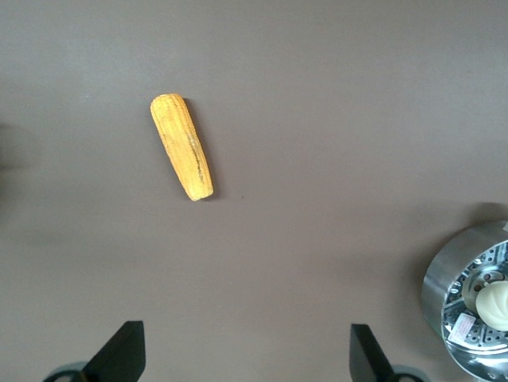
Please work out how wide the corn is. In inches, please. Digits only.
Answer:
1.8
The length of the corn is what in inches? Digits only.
Answer:
6.0
